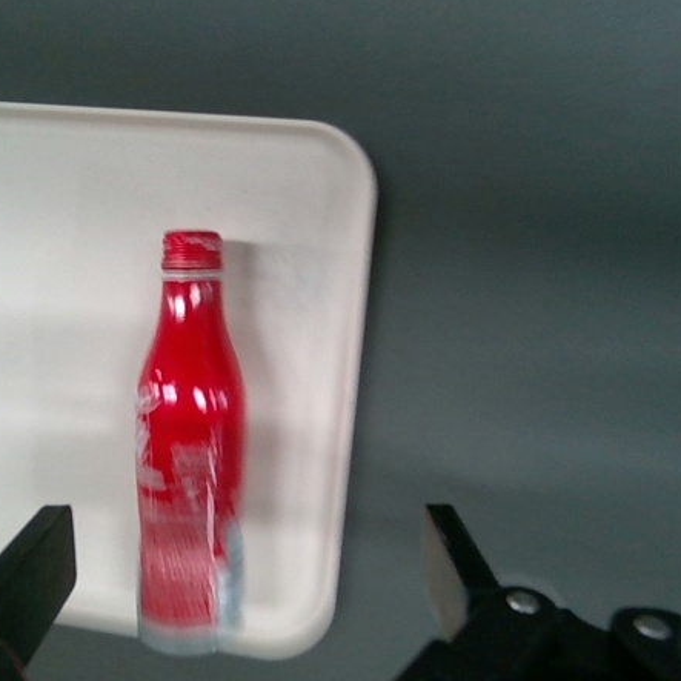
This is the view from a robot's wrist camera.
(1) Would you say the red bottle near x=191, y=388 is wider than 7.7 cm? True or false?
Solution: False.
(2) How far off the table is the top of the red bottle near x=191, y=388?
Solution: About 4.9 cm.
